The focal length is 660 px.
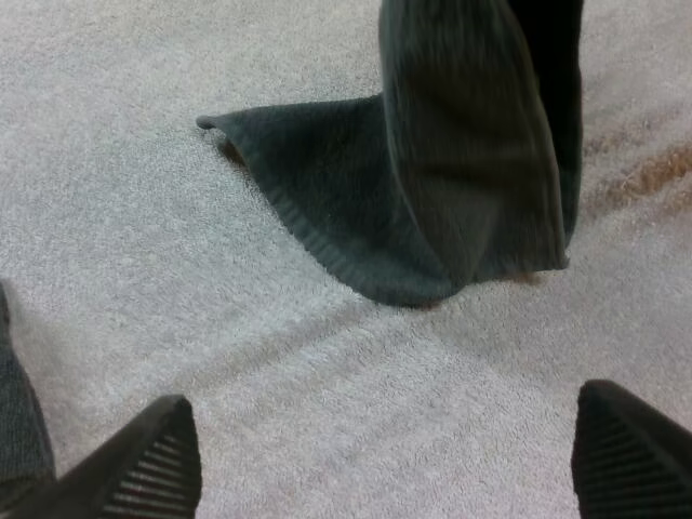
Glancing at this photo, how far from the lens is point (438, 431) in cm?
37.2

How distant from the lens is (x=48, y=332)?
364 mm

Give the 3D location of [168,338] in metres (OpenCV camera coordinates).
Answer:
(-0.108, 0.038, 0.371)

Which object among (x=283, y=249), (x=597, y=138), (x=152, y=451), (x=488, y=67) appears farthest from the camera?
(x=597, y=138)

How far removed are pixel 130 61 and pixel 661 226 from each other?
37.7 centimetres

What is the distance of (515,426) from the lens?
1.244ft

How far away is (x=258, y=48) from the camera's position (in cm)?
47.0

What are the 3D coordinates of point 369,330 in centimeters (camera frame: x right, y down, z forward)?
(0.6, 3.5, 39.0)

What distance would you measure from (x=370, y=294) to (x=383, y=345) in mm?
32

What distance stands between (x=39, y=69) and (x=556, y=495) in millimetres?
415

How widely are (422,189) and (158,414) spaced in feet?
0.875

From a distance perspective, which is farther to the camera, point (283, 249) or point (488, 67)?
point (283, 249)

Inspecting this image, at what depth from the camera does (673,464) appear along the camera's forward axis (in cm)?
7.7

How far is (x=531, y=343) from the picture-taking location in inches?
15.82

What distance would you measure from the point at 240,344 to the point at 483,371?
0.470 feet

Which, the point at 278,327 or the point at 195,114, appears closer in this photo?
the point at 278,327

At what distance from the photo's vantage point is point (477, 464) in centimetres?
36.7

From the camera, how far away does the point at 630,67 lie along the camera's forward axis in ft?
1.684

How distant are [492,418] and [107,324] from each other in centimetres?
22.4

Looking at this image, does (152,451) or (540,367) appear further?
(540,367)

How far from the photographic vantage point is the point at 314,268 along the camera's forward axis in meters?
0.402

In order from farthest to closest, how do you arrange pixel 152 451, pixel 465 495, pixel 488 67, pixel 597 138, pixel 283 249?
pixel 597 138, pixel 283 249, pixel 465 495, pixel 488 67, pixel 152 451

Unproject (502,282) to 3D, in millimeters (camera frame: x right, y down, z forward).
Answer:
(90, 7, 416)
